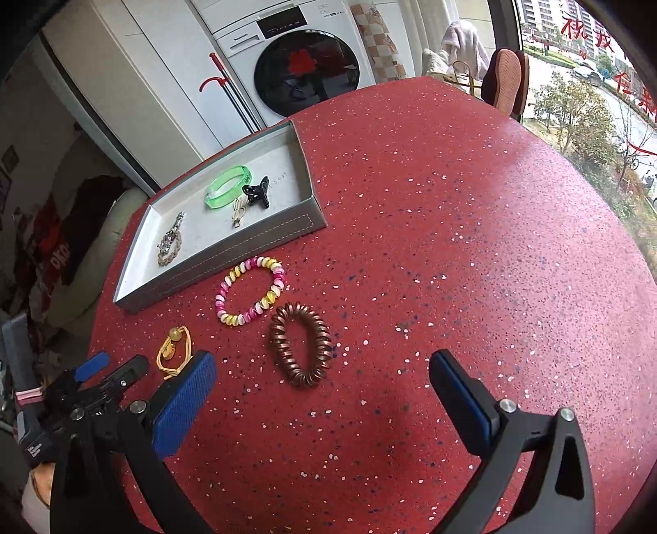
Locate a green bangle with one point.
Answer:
[227, 187]

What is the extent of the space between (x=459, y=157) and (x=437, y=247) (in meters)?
0.127

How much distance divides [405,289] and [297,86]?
3.957 ft

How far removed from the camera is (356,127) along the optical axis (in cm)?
30.8

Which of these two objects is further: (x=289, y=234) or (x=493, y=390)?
(x=289, y=234)

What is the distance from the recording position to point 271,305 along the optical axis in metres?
0.202

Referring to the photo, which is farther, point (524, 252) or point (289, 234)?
point (289, 234)

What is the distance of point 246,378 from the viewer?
0.579 feet

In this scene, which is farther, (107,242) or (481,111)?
(107,242)

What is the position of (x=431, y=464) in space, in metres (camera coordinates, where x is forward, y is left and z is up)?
(0.107, -0.063, -0.106)

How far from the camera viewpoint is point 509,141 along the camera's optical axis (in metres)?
0.202

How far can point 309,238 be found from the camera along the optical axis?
0.225 metres

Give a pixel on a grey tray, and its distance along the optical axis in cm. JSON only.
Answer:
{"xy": [230, 257], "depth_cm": 22.9}

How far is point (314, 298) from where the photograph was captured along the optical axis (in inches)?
7.54

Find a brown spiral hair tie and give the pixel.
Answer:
(302,343)

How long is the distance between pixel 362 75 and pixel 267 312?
127.4 cm

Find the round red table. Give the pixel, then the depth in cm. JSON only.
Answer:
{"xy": [452, 247], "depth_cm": 17.2}

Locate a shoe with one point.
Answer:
(507, 82)

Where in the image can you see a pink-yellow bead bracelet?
(251,292)

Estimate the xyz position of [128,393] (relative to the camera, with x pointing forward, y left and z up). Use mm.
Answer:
(211, 228, -134)

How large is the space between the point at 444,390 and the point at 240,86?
1297mm

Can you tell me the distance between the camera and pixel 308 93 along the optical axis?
96.7 centimetres

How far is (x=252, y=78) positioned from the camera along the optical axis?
0.850m
